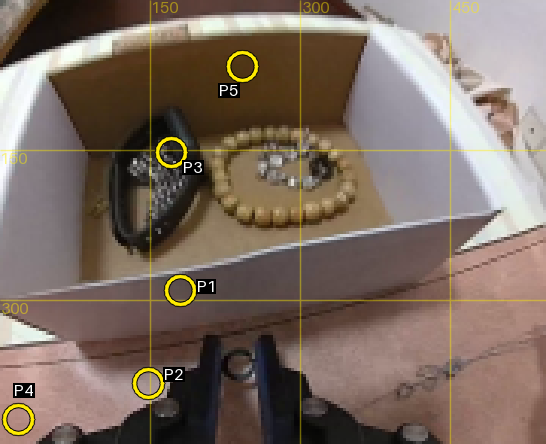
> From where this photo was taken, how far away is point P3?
170 mm
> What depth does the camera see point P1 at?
91 mm
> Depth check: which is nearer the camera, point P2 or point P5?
point P2
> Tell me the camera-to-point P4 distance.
103 mm
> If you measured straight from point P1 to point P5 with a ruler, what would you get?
123 mm
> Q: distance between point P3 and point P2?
118 mm
